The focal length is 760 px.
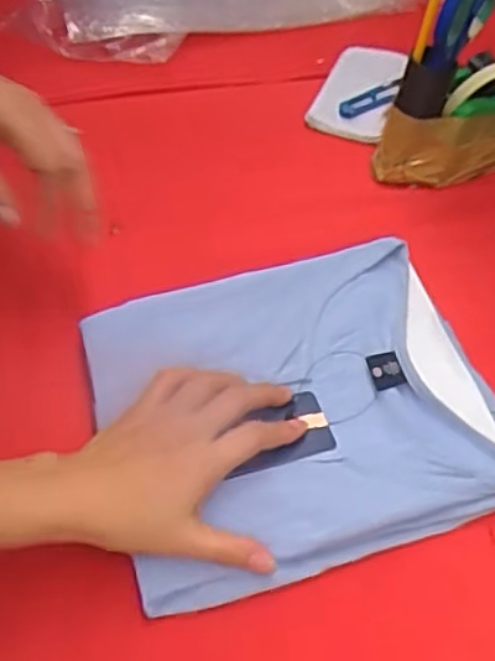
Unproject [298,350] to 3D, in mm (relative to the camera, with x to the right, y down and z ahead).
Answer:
(37, 14, 550)

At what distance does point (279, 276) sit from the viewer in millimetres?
584

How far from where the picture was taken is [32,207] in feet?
1.692

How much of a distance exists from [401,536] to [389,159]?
0.333m

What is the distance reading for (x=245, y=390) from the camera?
1.603 feet

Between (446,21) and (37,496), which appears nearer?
(37,496)

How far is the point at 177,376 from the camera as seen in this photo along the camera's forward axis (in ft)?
1.634

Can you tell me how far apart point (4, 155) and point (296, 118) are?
1.130ft

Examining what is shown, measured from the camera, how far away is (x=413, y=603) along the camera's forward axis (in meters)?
0.469

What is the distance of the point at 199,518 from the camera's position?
0.457 m

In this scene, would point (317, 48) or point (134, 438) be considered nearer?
point (134, 438)

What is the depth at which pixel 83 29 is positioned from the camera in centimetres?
80.2

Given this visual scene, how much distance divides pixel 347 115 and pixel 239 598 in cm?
47.2

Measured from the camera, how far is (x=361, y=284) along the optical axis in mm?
582

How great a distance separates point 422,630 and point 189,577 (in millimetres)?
141

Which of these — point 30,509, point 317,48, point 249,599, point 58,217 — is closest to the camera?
point 30,509

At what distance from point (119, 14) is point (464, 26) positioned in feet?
1.328

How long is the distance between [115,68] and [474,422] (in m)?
0.522

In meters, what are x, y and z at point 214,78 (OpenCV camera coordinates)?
(-0.034, -0.262, 0.772)

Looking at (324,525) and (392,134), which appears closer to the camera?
(324,525)

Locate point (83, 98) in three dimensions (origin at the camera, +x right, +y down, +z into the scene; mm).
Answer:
(-173, -244, 782)

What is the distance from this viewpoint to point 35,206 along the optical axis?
1.689ft

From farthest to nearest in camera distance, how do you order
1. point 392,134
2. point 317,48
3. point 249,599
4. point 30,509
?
point 317,48, point 392,134, point 249,599, point 30,509
